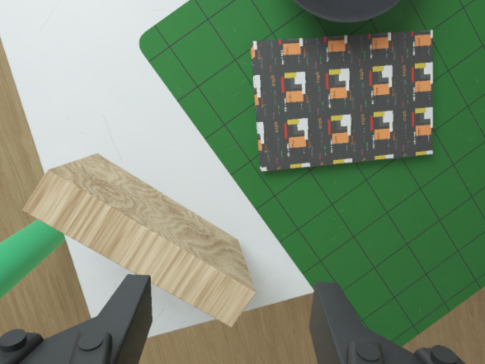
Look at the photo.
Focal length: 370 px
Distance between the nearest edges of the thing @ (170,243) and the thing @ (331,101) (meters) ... 0.08m
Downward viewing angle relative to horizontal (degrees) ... 78°
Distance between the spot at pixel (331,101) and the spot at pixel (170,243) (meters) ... 0.25m
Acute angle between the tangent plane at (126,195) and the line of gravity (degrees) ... 0°
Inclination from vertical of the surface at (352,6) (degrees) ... 41°
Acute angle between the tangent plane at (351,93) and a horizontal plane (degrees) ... 0°
